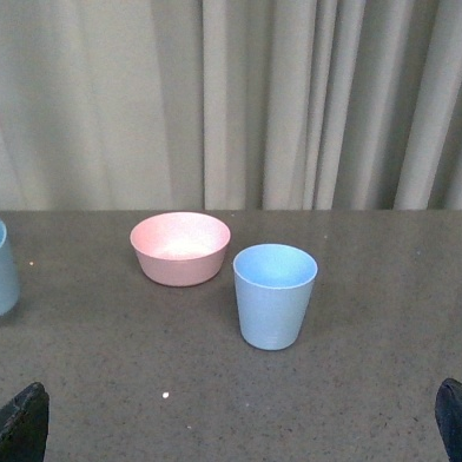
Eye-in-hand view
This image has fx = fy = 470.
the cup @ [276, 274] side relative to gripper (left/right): Right
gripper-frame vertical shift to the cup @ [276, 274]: Down: 157mm
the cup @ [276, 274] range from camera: 478mm
